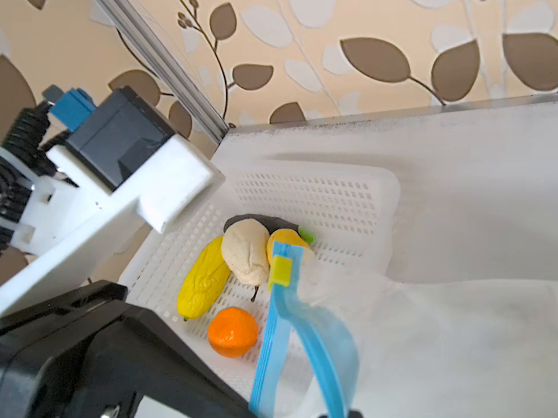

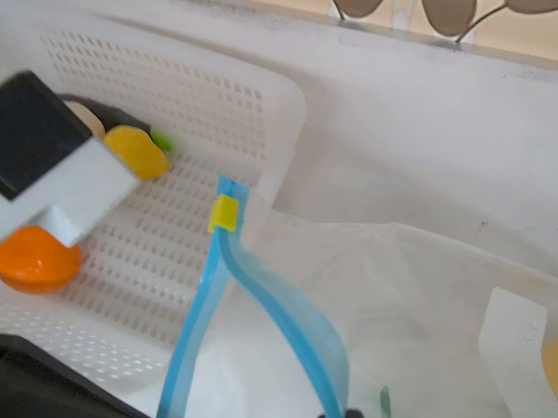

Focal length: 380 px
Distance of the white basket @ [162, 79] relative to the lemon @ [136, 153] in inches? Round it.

3

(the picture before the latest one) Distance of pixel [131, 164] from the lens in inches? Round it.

6

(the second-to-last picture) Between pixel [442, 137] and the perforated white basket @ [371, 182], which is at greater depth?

pixel [442, 137]

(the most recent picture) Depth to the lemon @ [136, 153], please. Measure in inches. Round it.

16

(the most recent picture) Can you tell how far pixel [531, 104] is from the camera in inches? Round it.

16

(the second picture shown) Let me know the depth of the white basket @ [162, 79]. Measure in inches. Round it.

16

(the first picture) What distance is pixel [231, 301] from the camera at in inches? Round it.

22

